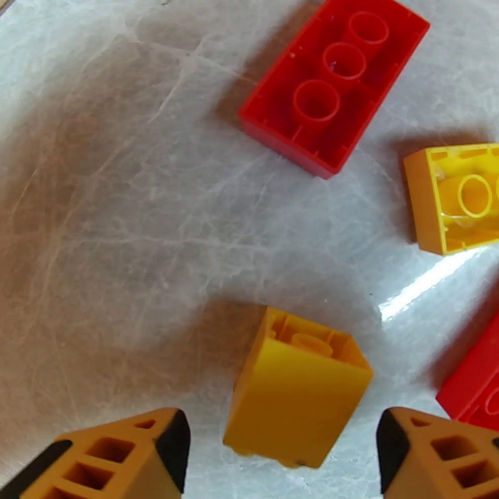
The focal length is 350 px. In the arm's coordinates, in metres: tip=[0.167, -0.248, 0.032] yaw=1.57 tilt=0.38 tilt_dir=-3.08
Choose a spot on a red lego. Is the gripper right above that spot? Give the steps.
Red lego: pixel (318, 99)
Going straight down, the gripper lands at: (256, 408)
Offset right in the image ≈ 0.018 m
Offset up in the image ≈ 0.089 m
Image right, in the arm's axes = (cos(yaw), sin(yaw)) = (cos(1.57), sin(1.57)) = (0.001, 1.000)
Image up, in the arm's axes = (-sin(yaw), cos(yaw)) = (-1.000, 0.001)
Move = offset right * image right + offset up * image up = 0.018 * (0.001, 1.000) + 0.089 * (-1.000, 0.001) = (-0.089, 0.018) m
Goal = tip + move = (0.167, -0.248) + (-0.089, 0.018) = (0.078, -0.230) m
Distance to move = sqrt((-0.089)^2 + 0.018^2) = 0.091 m
Lined up (within 0.02 m)? 0.091 >= 0.02, so no
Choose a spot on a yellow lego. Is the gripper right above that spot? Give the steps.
Yellow lego: pixel (304, 378)
Going straight down, the gripper lands at: (256, 408)
Offset right in the image ≈ 0.013 m
Offset up in the image ≈ 0.014 m
Image right, in the arm's axes = (cos(yaw), sin(yaw)) = (cos(1.57), sin(1.57)) = (0.001, 1.000)
Image up, in the arm's axes = (-sin(yaw), cos(yaw)) = (-1.000, 0.001)
Move = offset right * image right + offset up * image up = 0.013 * (0.001, 1.000) + 0.014 * (-1.000, 0.001) = (-0.014, 0.013) m
Goal = tip + move = (0.167, -0.248) + (-0.014, 0.013) = (0.153, -0.235) m
Distance to move = sqrt((-0.014)^2 + 0.013^2) = 0.019 m
Lined up (within 0.02 m)? 0.019 < 0.02, so yes
